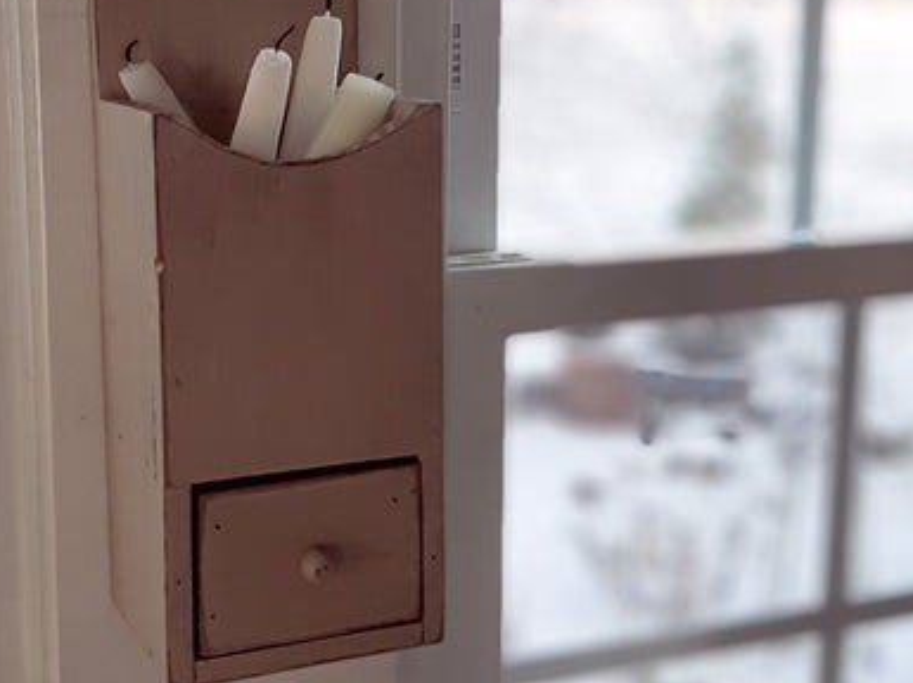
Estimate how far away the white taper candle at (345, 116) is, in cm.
69.5
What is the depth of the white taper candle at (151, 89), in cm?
72.2
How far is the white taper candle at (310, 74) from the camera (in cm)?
71.3
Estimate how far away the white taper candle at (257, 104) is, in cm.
68.7
